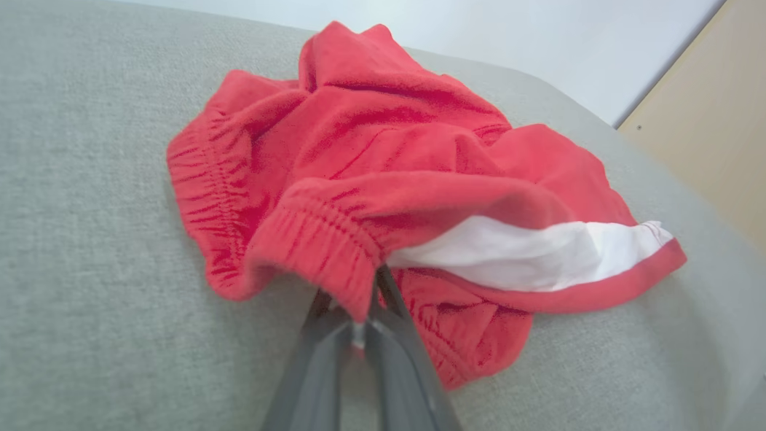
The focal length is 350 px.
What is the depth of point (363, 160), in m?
0.171
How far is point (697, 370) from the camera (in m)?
0.214
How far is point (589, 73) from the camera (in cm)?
90.2
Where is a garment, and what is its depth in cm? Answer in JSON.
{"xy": [338, 135], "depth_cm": 17.2}
